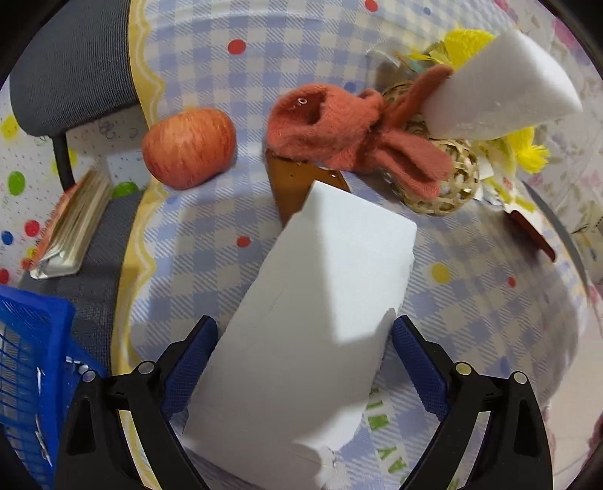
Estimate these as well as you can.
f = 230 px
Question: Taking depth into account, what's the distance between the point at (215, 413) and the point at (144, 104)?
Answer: ~236 mm.

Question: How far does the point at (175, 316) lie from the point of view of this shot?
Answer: ~118 mm.

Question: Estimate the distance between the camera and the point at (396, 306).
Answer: ~118 mm.

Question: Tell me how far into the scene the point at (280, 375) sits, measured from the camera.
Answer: ~95 mm.

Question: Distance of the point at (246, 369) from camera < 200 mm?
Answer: Yes.

